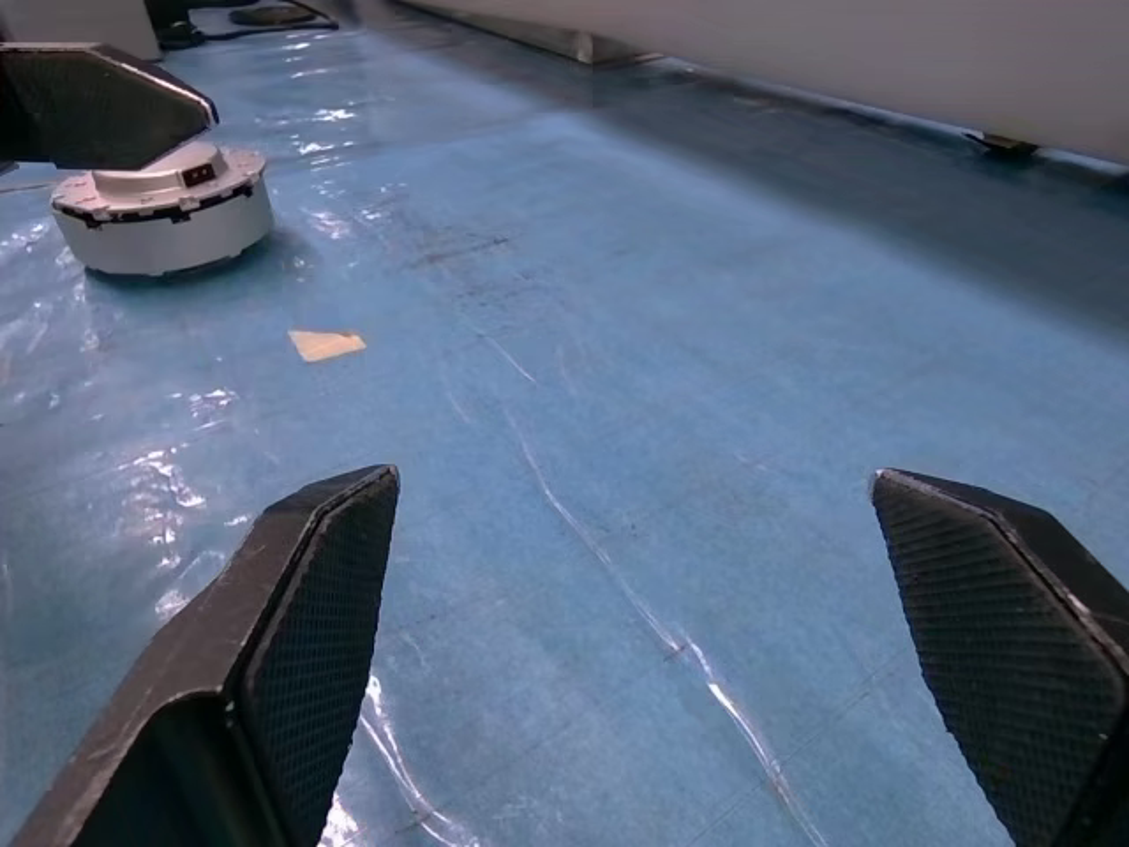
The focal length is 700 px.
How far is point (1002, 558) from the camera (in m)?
0.074
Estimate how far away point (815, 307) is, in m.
0.332
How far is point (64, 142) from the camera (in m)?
0.178
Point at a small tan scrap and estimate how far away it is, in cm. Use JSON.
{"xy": [328, 343], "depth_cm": 30.9}
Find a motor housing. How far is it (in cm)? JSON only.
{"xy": [157, 232], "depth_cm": 32.8}
